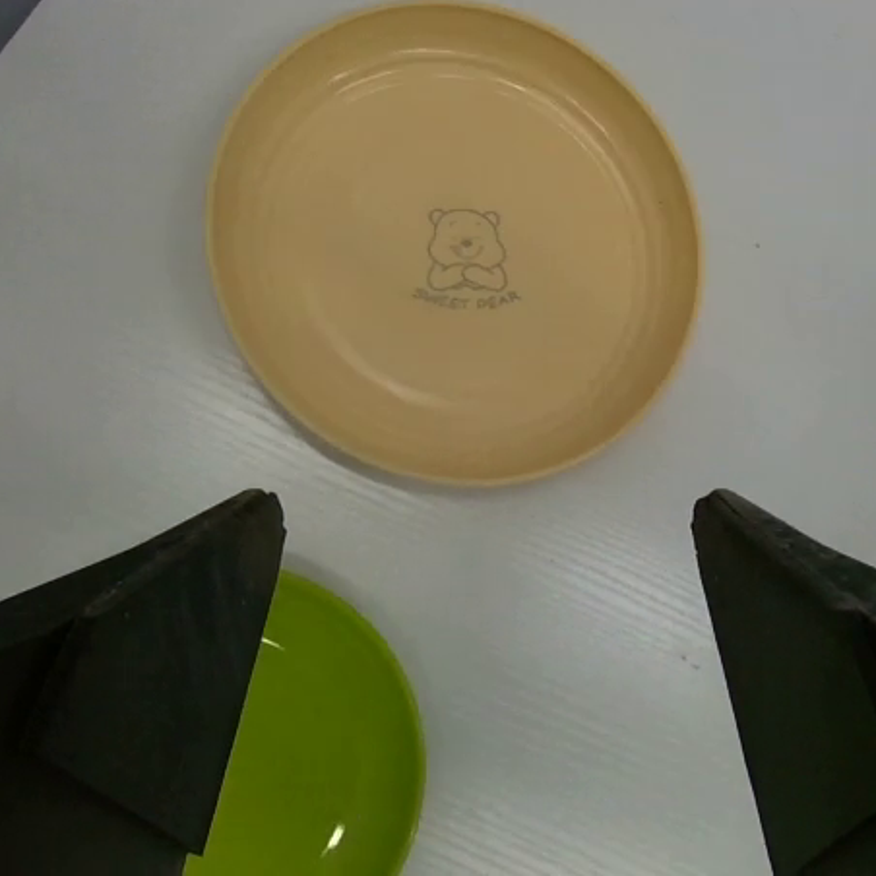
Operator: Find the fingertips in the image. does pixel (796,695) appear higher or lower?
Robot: Lower.
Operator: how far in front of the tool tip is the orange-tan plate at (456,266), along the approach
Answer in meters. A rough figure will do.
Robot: Approx. 0.17 m.
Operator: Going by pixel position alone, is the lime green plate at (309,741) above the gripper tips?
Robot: No.
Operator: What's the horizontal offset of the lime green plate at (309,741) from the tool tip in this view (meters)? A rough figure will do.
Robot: Left: 0.07 m.
